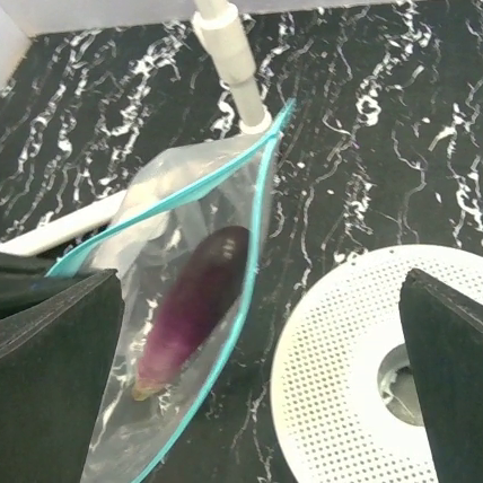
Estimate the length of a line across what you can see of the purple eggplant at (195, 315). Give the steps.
Actual size ≈ 2.0 cm
Edge pixels: (165, 295), (213, 327)
Size in the image = √((213 − 165)² + (327 − 295)²) = 58 px
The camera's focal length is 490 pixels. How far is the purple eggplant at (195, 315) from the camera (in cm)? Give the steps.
Depth = focal length × actual size / size in the image = 490 × 2.0 / 58 = 16.9 cm
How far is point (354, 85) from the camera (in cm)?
55.4
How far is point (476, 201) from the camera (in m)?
0.441
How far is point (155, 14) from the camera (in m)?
0.715
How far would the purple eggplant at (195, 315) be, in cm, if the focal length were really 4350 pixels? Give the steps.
Depth = focal length × actual size / size in the image = 4350 × 2.0 / 58 = 150.0 cm
